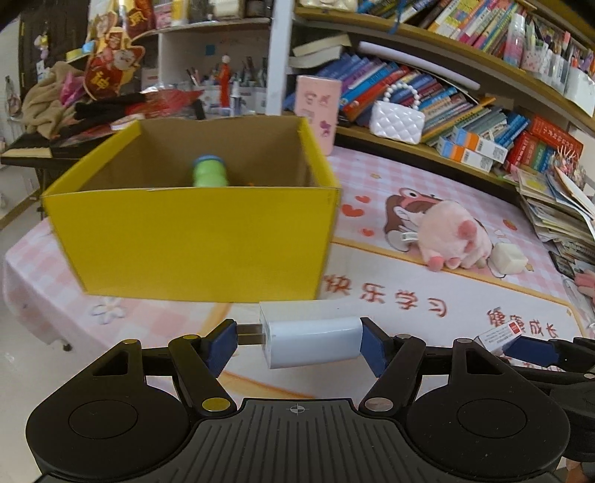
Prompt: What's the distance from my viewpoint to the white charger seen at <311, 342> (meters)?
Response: 0.124 meters

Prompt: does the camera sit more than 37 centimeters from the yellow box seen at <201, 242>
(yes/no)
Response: no

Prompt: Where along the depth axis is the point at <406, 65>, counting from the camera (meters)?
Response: 0.513 meters

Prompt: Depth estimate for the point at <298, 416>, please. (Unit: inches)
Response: 2.2 inches

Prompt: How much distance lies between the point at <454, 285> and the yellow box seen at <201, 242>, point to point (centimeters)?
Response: 28.1 centimeters

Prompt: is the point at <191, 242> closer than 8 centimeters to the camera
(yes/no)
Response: no

